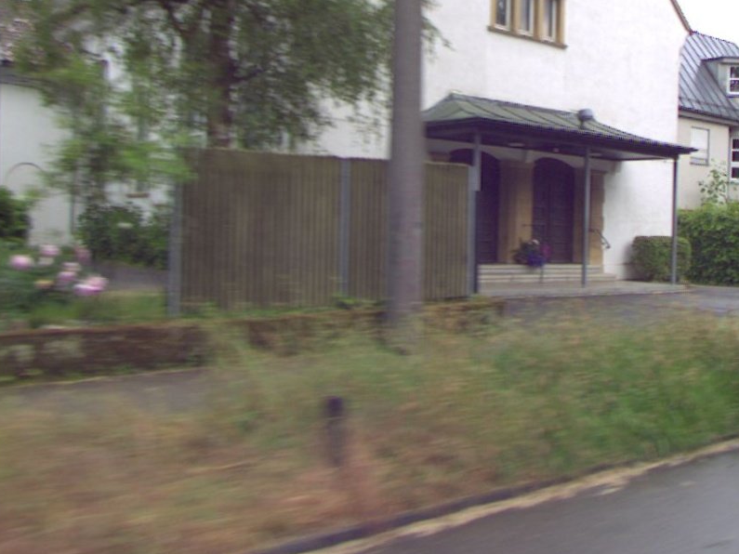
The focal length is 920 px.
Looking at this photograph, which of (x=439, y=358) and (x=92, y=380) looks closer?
(x=439, y=358)

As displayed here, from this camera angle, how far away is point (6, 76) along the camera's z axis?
27.2 ft

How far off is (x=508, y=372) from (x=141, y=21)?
8.26 meters

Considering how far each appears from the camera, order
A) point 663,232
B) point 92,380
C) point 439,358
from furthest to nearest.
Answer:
point 663,232, point 92,380, point 439,358

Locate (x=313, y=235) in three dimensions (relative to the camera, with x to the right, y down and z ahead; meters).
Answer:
(-0.60, -0.43, 10.05)

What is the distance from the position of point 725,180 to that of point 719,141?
1.43m

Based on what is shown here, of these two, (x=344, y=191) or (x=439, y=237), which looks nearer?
(x=344, y=191)

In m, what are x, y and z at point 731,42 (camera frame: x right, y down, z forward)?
(15.05, -9.38, 37.22)

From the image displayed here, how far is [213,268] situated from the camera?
9.31 m

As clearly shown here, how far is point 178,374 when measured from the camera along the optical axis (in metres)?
8.40

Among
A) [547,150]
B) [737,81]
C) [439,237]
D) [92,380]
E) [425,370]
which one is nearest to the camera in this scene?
[425,370]

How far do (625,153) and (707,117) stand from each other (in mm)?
12655

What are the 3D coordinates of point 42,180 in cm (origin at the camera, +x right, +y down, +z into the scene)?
(-329, -95, 951)

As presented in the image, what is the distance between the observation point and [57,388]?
25.3ft

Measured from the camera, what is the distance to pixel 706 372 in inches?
293

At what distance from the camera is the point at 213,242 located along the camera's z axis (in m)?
9.31

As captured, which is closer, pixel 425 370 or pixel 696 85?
pixel 425 370

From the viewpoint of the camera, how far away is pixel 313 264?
1005 cm

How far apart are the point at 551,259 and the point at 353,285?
38.5ft

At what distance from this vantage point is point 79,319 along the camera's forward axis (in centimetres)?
922

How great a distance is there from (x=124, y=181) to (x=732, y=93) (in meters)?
30.0

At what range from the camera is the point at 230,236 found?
9.42 metres

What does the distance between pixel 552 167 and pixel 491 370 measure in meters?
14.7
